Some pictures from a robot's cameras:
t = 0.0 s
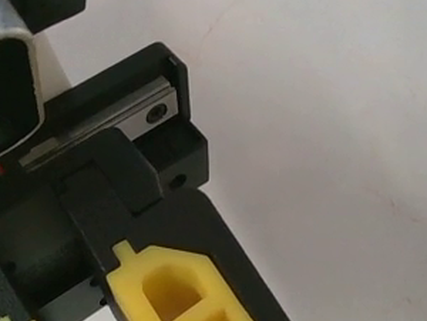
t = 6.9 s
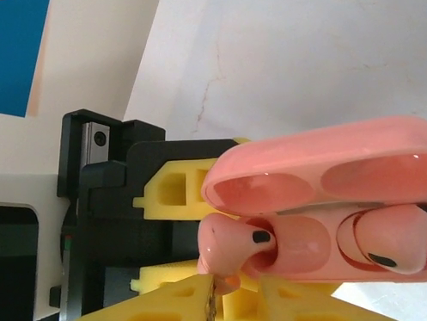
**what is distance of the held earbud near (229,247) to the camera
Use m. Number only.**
0.090

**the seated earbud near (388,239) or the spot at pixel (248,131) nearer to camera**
seated earbud near (388,239)

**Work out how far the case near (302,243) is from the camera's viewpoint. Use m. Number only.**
0.096

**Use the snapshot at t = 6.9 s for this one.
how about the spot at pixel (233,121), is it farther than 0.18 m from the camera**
Yes.

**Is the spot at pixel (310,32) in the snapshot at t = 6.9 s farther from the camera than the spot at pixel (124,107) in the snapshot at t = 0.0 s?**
Yes.

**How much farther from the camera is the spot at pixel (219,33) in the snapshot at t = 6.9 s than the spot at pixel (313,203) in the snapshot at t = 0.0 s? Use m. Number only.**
0.081

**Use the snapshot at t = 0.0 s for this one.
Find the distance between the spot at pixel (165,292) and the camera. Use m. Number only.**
0.111

